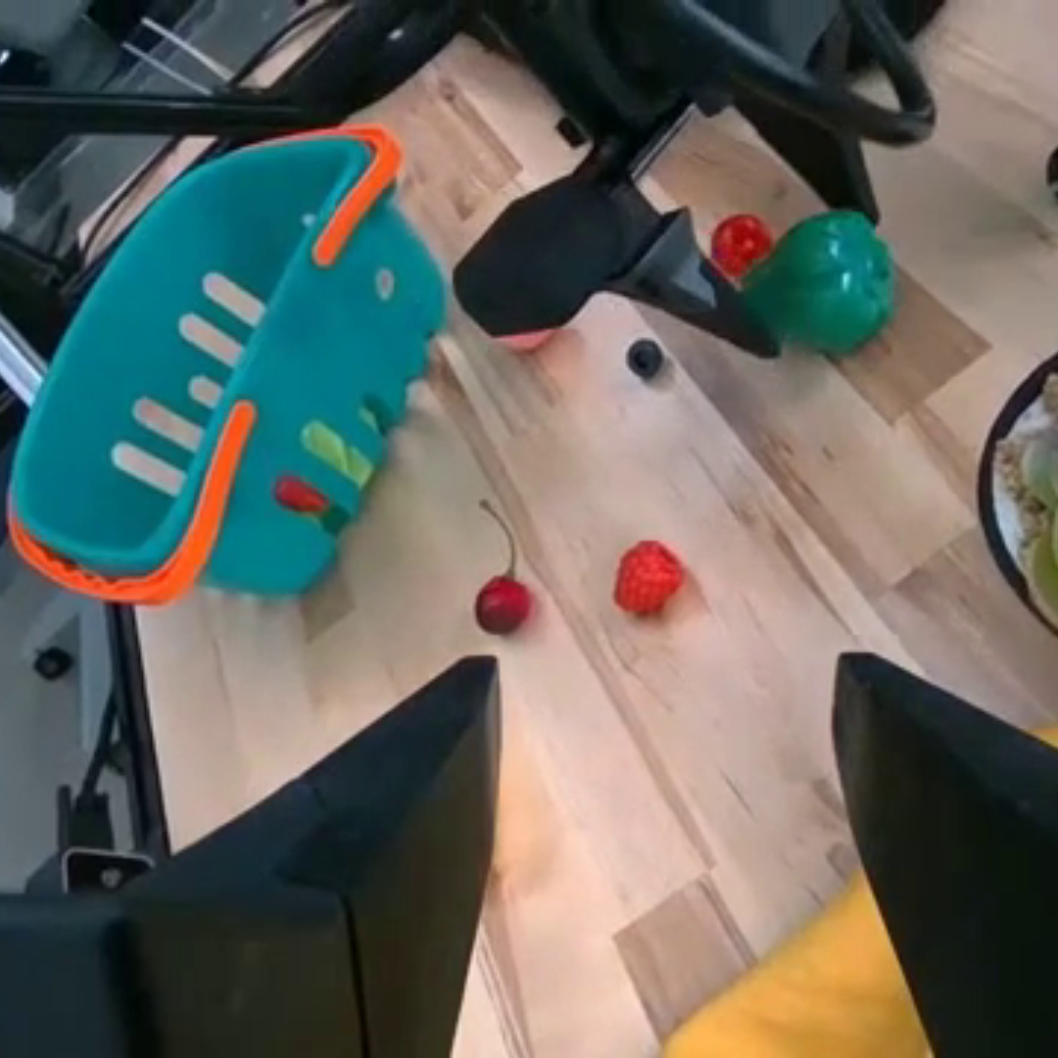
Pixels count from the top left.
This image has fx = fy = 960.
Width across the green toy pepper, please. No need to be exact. Approx. 5 cm.
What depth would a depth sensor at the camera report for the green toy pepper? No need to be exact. Approx. 33 cm.
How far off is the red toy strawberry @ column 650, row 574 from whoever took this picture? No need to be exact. Approx. 35 cm.
